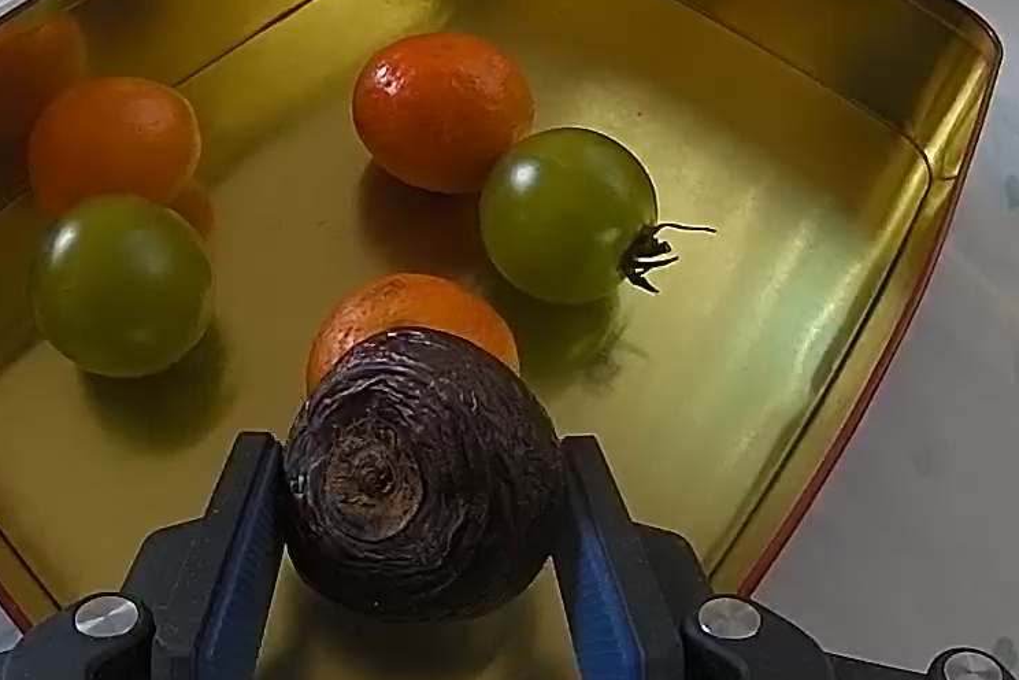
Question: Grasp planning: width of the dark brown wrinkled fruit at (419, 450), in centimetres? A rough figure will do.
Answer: ~4 cm

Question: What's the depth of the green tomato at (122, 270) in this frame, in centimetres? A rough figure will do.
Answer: ~15 cm

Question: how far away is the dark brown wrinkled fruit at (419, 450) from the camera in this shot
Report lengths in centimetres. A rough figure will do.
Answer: ~10 cm

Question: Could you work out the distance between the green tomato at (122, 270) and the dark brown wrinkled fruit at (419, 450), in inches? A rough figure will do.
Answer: ~3 in

